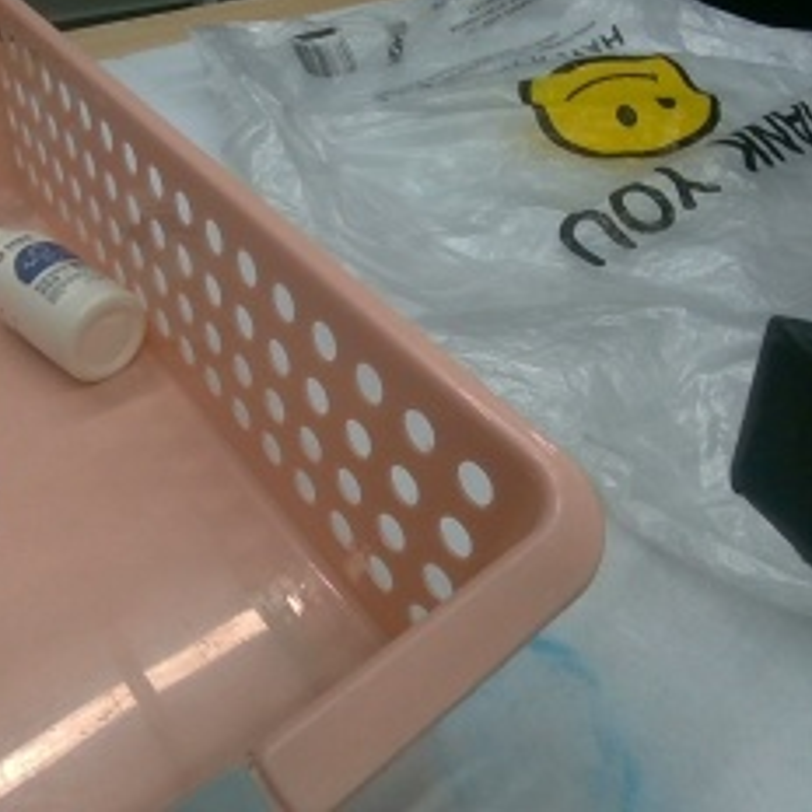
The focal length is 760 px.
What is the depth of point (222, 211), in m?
0.174
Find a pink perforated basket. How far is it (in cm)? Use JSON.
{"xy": [404, 481], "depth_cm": 15.2}
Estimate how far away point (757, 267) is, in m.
0.307
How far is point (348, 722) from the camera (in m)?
0.090
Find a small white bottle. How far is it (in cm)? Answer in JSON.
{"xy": [50, 299], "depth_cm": 22.3}
